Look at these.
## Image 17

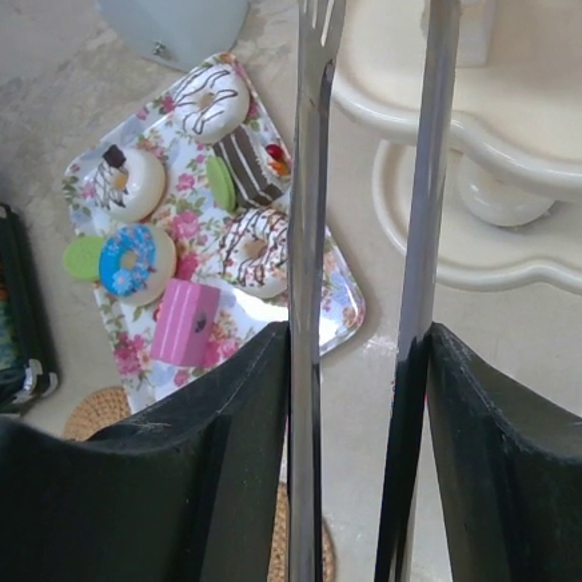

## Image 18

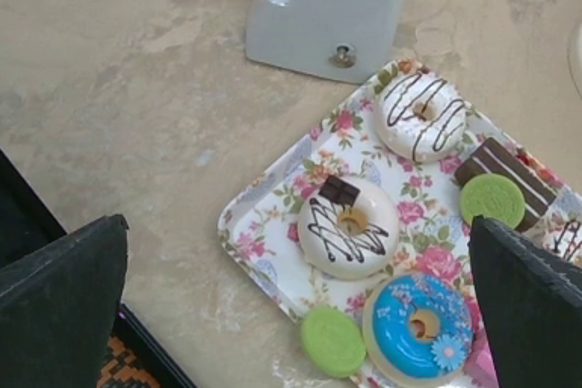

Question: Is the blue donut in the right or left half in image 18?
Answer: right

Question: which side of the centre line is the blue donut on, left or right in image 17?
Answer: left

